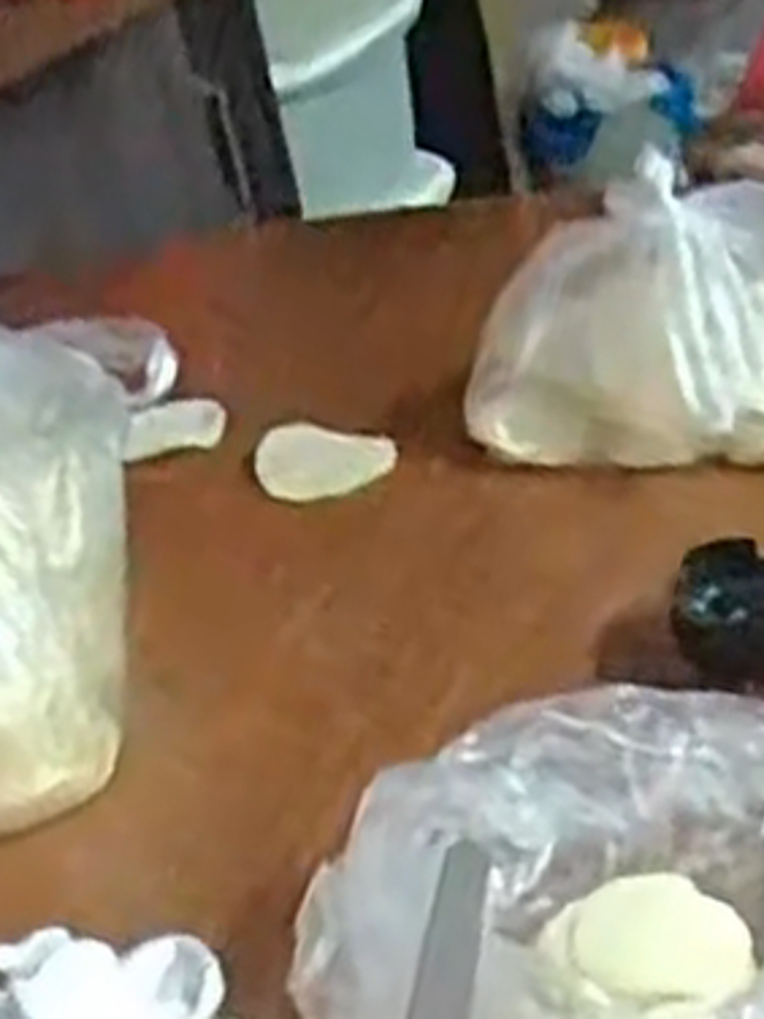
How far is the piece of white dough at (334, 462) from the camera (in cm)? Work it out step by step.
Endpoints: (255, 447), (390, 471)
Real size ≈ 5.4 cm
Size in pixels = √((390 - 255)² + (471 - 447)²) = 137 px
Focal length ≈ 1890 px
Distance from the camera = focal length × real size / size in pixels = 1890 × 5.4 / 137 = 74.5 cm
